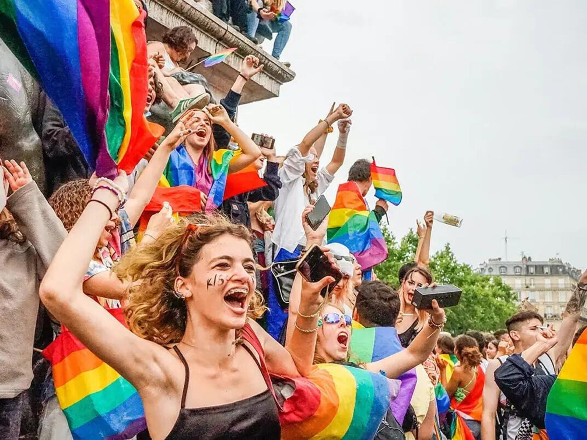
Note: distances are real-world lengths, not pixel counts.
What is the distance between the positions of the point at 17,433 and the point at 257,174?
294 cm

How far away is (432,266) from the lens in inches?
1850

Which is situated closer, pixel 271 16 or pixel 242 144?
pixel 242 144

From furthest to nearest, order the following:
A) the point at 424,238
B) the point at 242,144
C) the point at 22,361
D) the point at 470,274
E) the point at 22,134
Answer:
the point at 470,274, the point at 424,238, the point at 242,144, the point at 22,134, the point at 22,361

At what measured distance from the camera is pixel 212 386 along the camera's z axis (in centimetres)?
246

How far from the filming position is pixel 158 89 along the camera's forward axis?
195 inches

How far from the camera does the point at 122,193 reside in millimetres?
2502

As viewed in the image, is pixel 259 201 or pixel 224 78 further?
pixel 224 78

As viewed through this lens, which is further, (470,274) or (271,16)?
(470,274)

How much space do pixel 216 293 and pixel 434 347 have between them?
65.6 inches

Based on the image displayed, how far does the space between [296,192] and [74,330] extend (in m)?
4.21

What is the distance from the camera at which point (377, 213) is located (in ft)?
27.1

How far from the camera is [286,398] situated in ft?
9.32

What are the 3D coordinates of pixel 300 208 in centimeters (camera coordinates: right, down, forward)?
(6, -10, 622)

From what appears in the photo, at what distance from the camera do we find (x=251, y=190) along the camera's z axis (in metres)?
5.63

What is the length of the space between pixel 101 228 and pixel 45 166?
237 cm

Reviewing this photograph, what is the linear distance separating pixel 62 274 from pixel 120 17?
1610mm

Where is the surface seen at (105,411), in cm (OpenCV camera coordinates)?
(-79, 81, 296)

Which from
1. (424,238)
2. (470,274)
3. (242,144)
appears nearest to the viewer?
(242,144)

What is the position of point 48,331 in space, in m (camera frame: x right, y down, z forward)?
(-1.39, 0.63, 3.97)

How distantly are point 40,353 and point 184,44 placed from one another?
10.5 feet

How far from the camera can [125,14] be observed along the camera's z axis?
3.36m

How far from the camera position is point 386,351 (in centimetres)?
422
